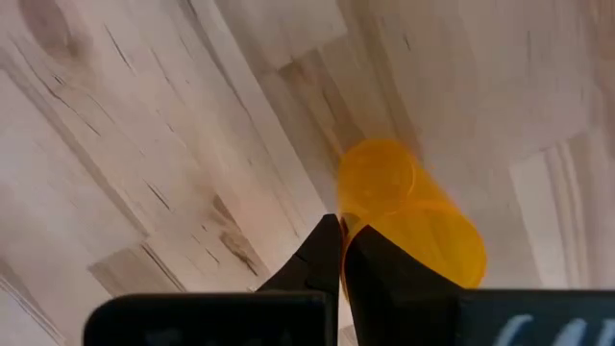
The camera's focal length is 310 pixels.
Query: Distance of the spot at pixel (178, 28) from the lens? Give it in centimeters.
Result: roughly 12.7 cm
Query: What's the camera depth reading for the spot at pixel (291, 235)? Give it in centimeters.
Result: roughly 16.1 cm
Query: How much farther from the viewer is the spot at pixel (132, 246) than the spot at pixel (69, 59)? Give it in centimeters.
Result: roughly 3.2 cm
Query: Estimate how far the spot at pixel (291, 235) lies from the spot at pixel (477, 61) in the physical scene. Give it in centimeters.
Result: roughly 11.7 cm
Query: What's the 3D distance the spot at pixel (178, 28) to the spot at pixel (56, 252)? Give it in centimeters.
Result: roughly 13.4 cm
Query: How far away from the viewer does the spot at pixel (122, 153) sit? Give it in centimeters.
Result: roughly 14.5 cm
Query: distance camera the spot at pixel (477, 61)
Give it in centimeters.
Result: roughly 13.2 cm
